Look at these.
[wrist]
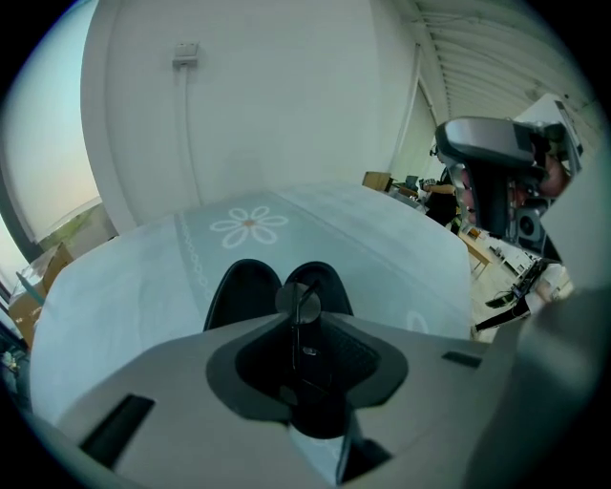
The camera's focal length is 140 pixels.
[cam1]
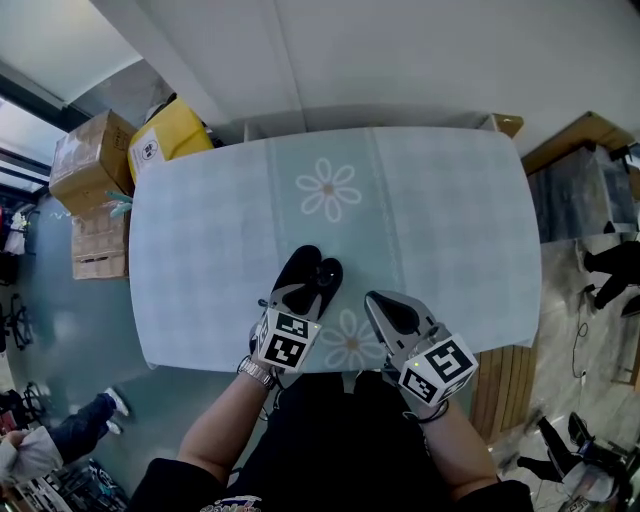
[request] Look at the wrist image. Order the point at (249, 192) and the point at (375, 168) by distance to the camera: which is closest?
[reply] Should be the point at (249, 192).
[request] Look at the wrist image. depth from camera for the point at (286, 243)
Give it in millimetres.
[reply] Somewhere near 252 millimetres.
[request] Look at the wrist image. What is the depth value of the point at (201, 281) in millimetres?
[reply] I'd say 169 millimetres.
